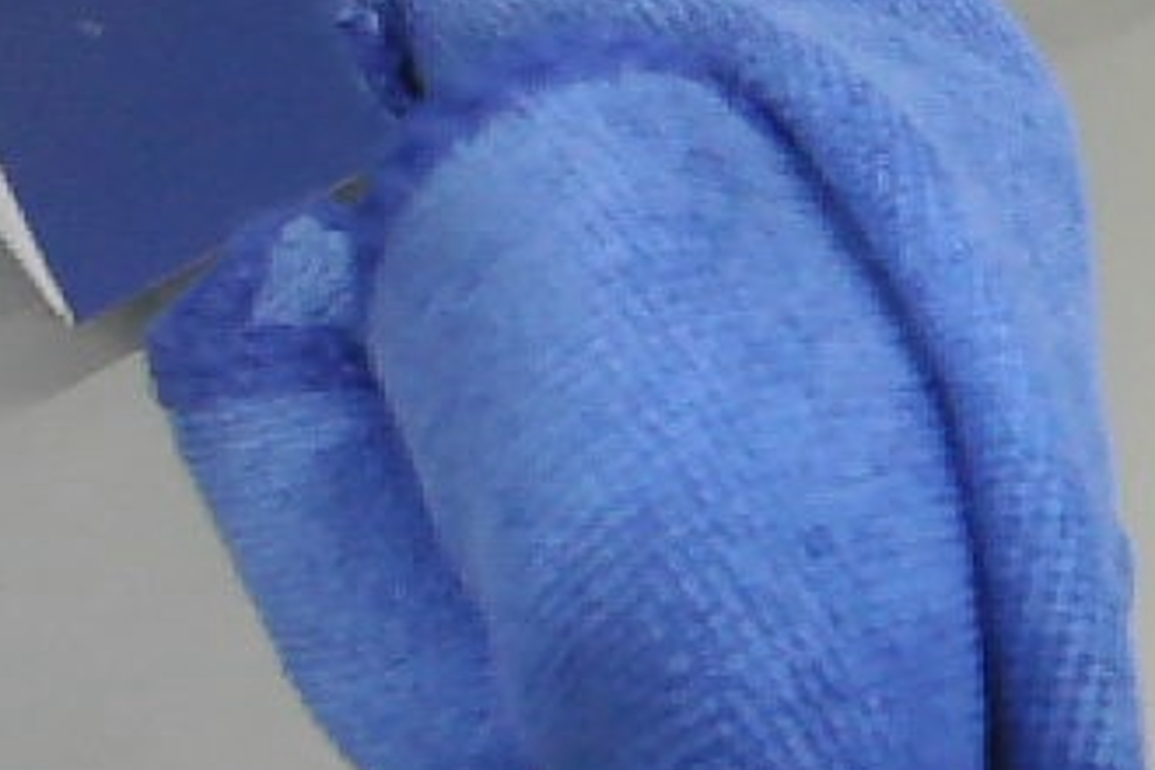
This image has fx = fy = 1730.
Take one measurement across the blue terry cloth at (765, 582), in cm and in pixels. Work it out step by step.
Physical span ≈ 5.5 cm
Edge pixels: (280, 644), (1120, 538)
Apparent span = sqrt((1120 - 280)^2 + (644 - 538)^2) = 847 px
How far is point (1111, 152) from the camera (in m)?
1.47
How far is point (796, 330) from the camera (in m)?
0.10
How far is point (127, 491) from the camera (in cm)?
118.9
